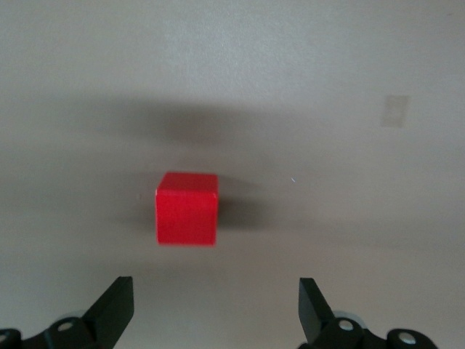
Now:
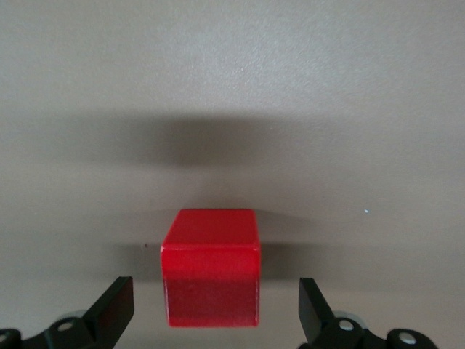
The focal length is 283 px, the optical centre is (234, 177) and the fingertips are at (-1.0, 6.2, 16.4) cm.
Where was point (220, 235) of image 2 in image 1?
[194, 187]
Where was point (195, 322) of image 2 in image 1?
[176, 241]
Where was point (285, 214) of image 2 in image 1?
[239, 178]
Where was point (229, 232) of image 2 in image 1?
[200, 185]
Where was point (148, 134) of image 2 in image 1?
[144, 114]
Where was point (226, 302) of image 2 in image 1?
[195, 228]
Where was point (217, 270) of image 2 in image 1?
[191, 209]
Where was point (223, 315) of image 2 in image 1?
[193, 237]
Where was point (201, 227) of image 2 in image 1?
[181, 182]
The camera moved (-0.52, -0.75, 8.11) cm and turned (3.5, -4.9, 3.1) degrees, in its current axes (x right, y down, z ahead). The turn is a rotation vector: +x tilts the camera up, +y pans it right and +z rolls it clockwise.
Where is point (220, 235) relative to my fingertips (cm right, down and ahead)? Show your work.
Same point in image 1: (194, 187)
Lens distortion: small
Without the rotation = (194, 187) rotated by (-3.5, 4.9, -3.1) degrees = (219, 206)
Parallax in y = 206 - 235 = -29 px
Pixels from centre = 206 - 177 = 29 px
Depth = (focal length × move down - pixels from centre × move ahead) / parallax = (283 × (-0.75) - 29 × 8.11) / (-29) = (-212.25 - 235.19) / (-29) = -447.44 / (-29) = 15.4 cm
Right of the camera = (x - centre x) × depth / focal length = (220 - 234) × 15.4 / 283 = -0.8 cm
Down from the camera = (y - centre y) × depth / focal length = (235 - 177) × 15.4 / 283 = 3.2 cm
Offset = (right, down, depth) - fingertips = (-0.8, 3.2, 15.4) - (-1.0, 6.2, 16.4) = (0.2, -3.0, -1.0) cm
Between the fingers? no
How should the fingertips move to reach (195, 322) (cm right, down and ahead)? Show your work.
Same point in image 1: (176, 241)
Lens distortion: small
Without the rotation = (176, 241) rotated by (-3.5, 4.9, -3.1) degrees = (204, 261)
Parallax in y = 261 - 322 = -61 px
Pixels from centre = 261 - 177 = 84 px
Depth = (focal length × move down - pixels from centre × move ahead) / parallax = (283 × (-0.75) - 84 × 8.11) / (-61) = (-212.25 - 681.24) / (-61) = -893.49 / (-61) = 14.6 cm
Right of the camera = (x - centre x) × depth / focal length = (195 - 234) × 14.6 / 283 = -2.0 cm
Down from the camera = (y - centre y) × depth / focal length = (322 - 177) × 14.6 / 283 = 7.5 cm
Offset = (right, down, depth) - fingertips = (-2.0, 7.5, 14.6) - (-1.0, 6.2, 16.4) = (-1.0, 1.3, -1.8) cm
Between the fingers? maybe
